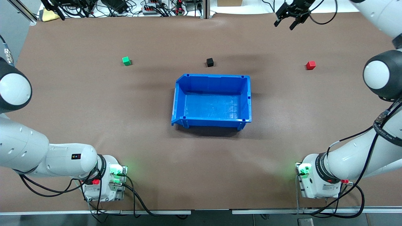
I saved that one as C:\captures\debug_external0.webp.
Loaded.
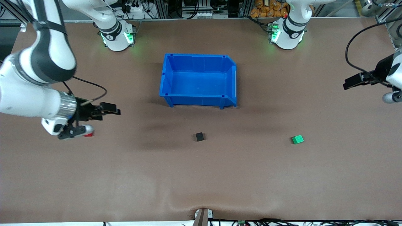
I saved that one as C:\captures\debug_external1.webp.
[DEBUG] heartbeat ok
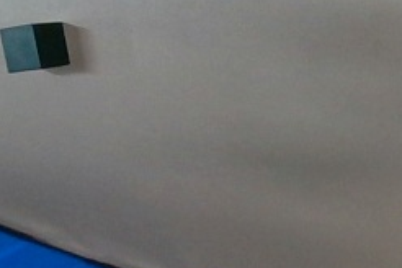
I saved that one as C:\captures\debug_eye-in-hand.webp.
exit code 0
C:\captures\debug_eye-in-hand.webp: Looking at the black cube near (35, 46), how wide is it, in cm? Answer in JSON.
{"result_cm": 3.4}
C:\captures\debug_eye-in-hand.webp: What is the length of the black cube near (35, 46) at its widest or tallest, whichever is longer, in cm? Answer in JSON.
{"result_cm": 5.0}
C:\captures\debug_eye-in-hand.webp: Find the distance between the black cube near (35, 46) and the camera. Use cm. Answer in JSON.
{"result_cm": 47.7}
